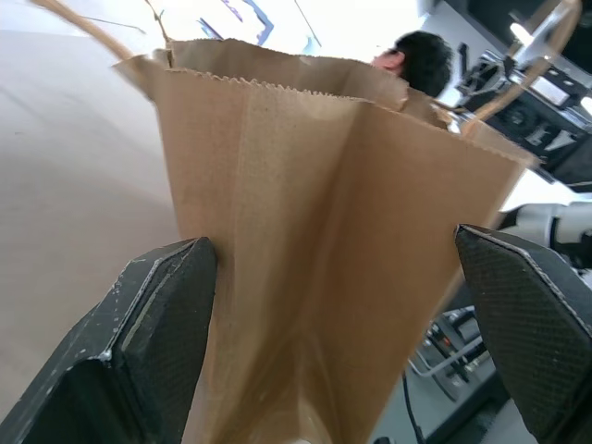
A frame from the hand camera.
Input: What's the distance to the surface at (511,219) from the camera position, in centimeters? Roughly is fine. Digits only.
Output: 36
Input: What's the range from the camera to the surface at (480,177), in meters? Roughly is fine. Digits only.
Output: 0.10
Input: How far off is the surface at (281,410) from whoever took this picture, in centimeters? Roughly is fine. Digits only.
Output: 14
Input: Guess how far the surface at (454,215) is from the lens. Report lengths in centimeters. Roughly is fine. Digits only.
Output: 10
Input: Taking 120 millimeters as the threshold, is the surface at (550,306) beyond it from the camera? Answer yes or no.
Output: No.
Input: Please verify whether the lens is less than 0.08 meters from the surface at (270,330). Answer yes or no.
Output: No.
